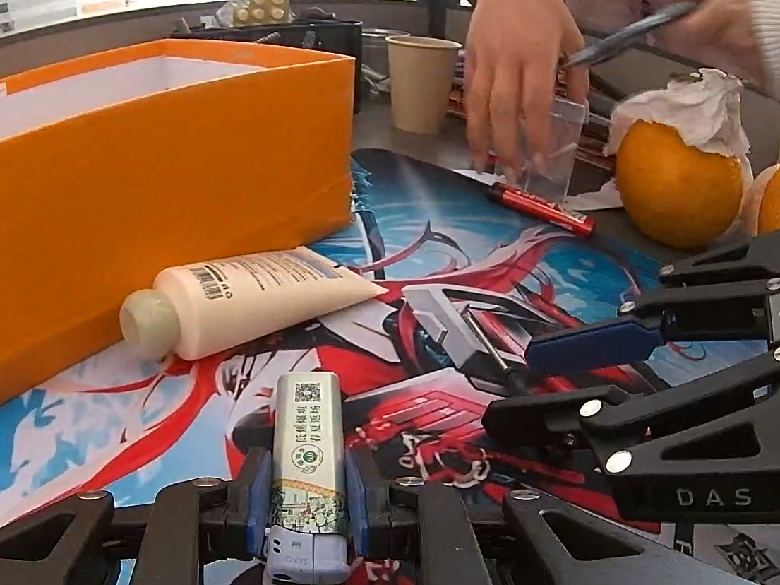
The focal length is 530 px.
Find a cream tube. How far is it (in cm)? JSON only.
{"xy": [242, 303], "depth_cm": 21.0}
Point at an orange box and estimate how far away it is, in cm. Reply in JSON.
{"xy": [66, 211], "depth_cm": 17.9}
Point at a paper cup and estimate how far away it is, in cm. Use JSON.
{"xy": [418, 84], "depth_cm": 46.7}
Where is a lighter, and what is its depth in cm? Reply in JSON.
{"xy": [309, 465], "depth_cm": 12.7}
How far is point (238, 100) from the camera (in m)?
0.21
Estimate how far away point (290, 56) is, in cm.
28.4
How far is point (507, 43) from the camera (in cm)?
30.6
